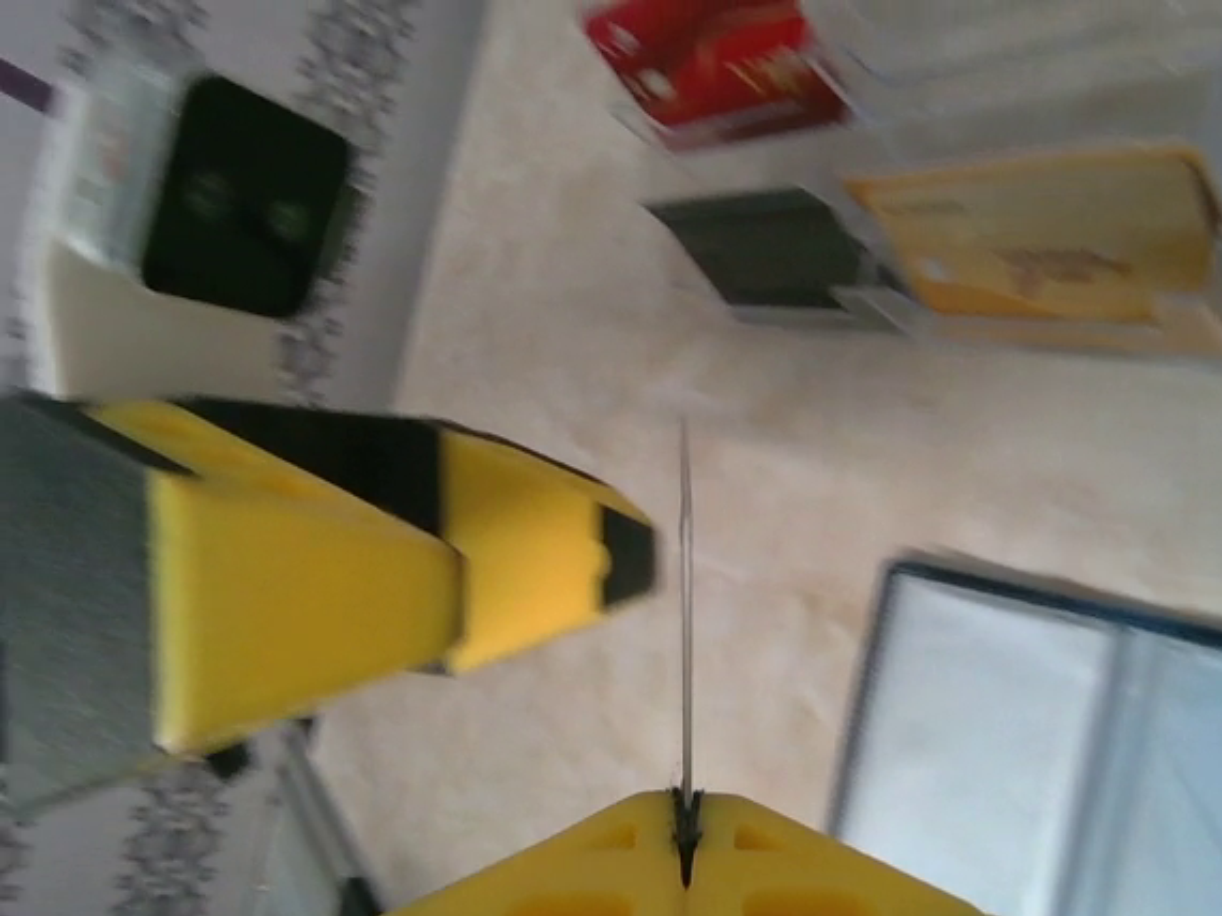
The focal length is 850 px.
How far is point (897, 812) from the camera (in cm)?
23.7
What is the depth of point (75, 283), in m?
0.158
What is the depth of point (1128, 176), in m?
0.169
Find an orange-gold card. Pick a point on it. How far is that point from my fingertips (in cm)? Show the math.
Where the fingertips would meet: pixel (690, 840), depth ≈ 9.3 cm
Orange-gold card: pixel (1077, 236), depth ≈ 19.2 cm
Forward = object depth − fingertip depth = 19.2 − 9.3 = 9.9 cm
Right of the fingertips ≈ 9.0 cm
Down from the fingertips ≈ -10.1 cm
Straight-line distance = √(forward² + right² + down²) = √(9.9² + 9.0² + (-10.1)²) = 16.8 cm
